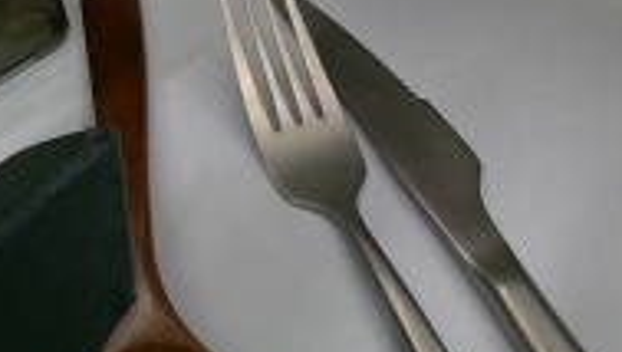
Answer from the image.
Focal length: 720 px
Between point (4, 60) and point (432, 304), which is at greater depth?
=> Point (4, 60)
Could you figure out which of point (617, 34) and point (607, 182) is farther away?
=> Point (617, 34)
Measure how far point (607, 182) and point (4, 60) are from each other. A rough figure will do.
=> Approx. 160 mm
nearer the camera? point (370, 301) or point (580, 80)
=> Point (370, 301)
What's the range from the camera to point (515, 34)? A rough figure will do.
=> Approx. 211 mm
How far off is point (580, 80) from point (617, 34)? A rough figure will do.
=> Approx. 26 mm
